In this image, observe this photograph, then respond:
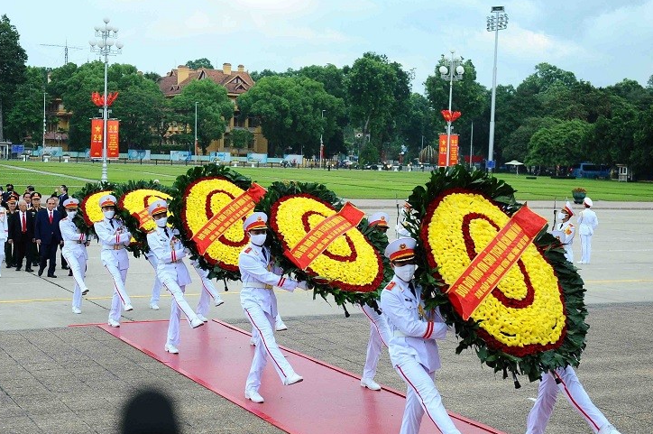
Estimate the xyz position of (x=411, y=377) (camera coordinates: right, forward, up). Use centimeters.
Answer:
(73, 715, -138)

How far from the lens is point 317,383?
10475 mm

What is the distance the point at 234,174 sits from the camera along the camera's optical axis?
12.9 meters

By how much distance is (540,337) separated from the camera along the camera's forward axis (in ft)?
23.2

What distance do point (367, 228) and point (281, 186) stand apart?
130 centimetres

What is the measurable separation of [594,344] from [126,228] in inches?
311

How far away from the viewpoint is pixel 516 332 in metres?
7.02

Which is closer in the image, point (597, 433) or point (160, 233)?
point (597, 433)

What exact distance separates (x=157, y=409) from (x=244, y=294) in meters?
7.80

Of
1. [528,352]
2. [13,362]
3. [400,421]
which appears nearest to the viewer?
[528,352]

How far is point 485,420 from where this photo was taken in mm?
9067

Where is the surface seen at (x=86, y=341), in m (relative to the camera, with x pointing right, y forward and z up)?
(-3.59, 12.38, -1.86)

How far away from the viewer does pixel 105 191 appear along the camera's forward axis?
50.1 ft

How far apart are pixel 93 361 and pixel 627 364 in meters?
7.43

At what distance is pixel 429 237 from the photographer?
7417mm

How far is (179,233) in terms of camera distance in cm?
1199

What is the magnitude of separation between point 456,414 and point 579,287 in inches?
93.6

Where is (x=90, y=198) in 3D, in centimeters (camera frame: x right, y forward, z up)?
(-432, 1517, 33)

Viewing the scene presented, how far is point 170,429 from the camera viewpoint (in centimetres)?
210

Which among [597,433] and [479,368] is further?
[479,368]

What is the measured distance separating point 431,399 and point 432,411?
120 mm

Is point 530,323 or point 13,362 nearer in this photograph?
point 530,323

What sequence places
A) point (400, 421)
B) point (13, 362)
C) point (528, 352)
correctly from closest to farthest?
point (528, 352)
point (400, 421)
point (13, 362)
